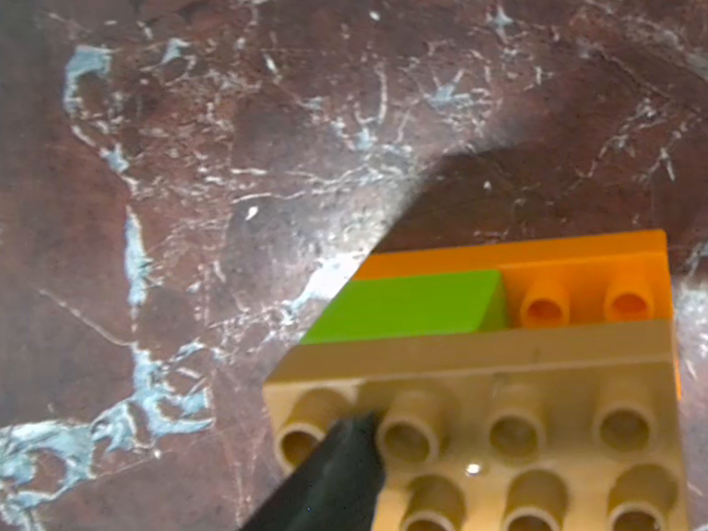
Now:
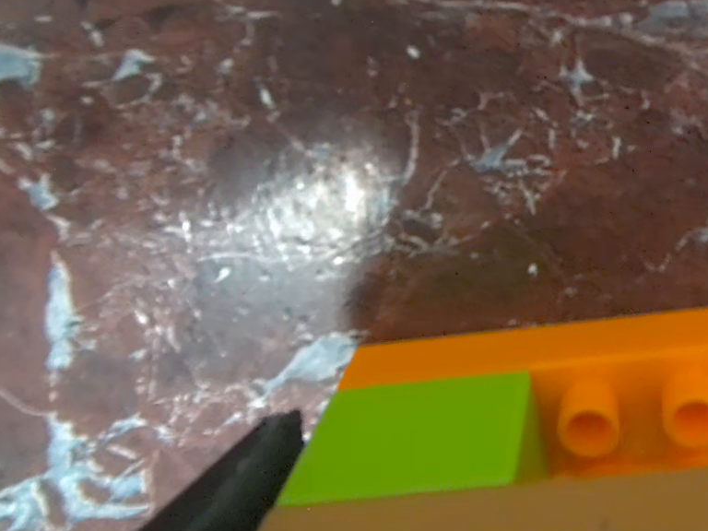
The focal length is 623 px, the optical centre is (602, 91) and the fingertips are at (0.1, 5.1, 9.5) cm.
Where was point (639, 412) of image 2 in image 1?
[585, 302]
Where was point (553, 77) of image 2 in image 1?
[482, 23]
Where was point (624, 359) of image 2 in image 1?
[573, 262]
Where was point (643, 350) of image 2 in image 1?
[589, 256]
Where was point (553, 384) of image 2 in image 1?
[518, 282]
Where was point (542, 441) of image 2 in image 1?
[507, 318]
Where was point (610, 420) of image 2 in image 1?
[562, 307]
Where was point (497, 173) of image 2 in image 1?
[449, 107]
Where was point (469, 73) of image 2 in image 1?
[418, 27]
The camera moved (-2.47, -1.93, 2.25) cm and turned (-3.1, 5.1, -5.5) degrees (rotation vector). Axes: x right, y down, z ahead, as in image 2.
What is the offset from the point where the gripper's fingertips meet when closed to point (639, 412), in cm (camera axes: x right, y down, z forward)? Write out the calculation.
Same point in image 1: (585, 302)
Lens distortion: small
With the camera's turn undone = (585, 302) rotated by (3.1, -5.1, 5.5) degrees = (512, 261)
Shift in y = 261 - 412 = -151 px
Pixels from centre = 261 - 91 = 170 px
Depth = (focal length * move down - pixels from centre * move ahead) / shift = (623 * (-1.93) - 170 * 2.25) / (-151) = (-1202.39 - 382.5) / (-151) = -1584.89 / (-151) = 10.5 cm
Right of the camera ~ 0.6 cm
Down from the camera ~ 5.1 cm
From the fingertips = (right, down, depth) - fingertips = (0.6, 5.1, 10.5) - (0.1, 5.1, 9.5) = (0.5, 0.0, 1.0) cm
Between the fingers? maybe
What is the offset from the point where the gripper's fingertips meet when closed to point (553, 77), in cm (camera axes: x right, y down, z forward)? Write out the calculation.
Same point in image 1: (482, 23)
Lens distortion: small
With the camera's turn undone = (482, 23) rotated by (3.1, -5.1, 5.5) degrees = (431, -27)
Shift in x = 431 - 553 = -122 px
Pixels from centre = 431 - 602 = -171 px
Depth = (focal length * move right - pixels from centre * move ahead) / shift = (623 * (-2.47) - (-171) * 2.25) / (-122) = (-1538.81 - (-384.75)) / (-122) = -1154.06 / (-122) = 9.5 cm
Right of the camera = (x - centre x) * depth / focal length = (553 - 602) * 9.5 / 623 = -0.7 cm
Down from the camera = (y - centre y) * depth / focal length = (77 - 91) * 9.5 / 623 = -0.2 cm
From the fingertips = (right, down, depth) - fingertips = (-0.7, -0.2, 9.5) - (0.1, 5.1, 9.5) = (-0.8, -5.3, 0.0) cm
Between the fingers? no
